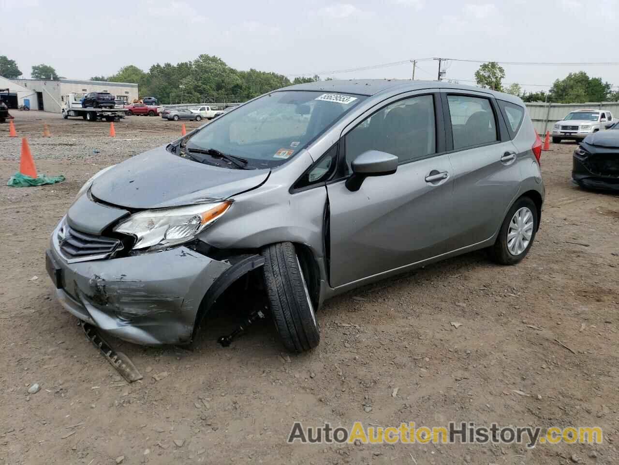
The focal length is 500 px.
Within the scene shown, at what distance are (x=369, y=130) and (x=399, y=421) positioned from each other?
6.15ft

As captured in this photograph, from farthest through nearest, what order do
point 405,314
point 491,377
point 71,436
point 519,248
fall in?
point 519,248
point 405,314
point 491,377
point 71,436

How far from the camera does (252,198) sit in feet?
9.43

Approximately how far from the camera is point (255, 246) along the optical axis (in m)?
2.84

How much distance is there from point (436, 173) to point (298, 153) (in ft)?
3.82

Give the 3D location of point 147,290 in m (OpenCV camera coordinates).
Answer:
(-0.85, 0.30, 2.62)

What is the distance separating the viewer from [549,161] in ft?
45.1

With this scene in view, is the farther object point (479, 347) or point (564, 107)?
point (564, 107)

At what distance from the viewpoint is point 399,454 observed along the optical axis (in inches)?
91.6

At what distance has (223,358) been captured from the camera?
302 centimetres

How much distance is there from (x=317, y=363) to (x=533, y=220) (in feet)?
9.57

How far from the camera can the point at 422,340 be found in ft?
10.9

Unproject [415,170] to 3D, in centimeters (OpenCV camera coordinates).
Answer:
(77, -45, 363)

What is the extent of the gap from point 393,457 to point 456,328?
4.61 ft

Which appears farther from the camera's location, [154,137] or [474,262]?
[154,137]

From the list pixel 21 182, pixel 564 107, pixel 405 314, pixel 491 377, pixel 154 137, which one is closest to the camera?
pixel 491 377

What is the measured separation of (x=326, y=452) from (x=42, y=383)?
1.60 m

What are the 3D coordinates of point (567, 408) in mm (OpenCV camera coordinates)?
(1376, 936, 2674)

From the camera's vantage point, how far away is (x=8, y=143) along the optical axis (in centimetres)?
1507

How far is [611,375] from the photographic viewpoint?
3.00m

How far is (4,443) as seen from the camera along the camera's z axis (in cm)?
231

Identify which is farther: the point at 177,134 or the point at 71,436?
the point at 177,134

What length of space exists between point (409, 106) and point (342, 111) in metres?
0.62
